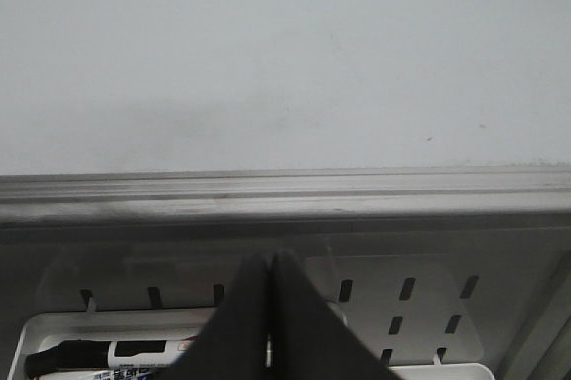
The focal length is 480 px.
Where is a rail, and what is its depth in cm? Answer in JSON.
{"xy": [269, 190], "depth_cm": 19.7}
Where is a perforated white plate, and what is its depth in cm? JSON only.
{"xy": [428, 302], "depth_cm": 31.7}
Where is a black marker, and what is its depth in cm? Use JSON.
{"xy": [110, 355], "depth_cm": 29.3}
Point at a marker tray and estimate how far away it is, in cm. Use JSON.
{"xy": [40, 336], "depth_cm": 30.6}
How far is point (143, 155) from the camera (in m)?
0.201
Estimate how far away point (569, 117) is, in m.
0.206
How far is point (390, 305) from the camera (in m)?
0.316
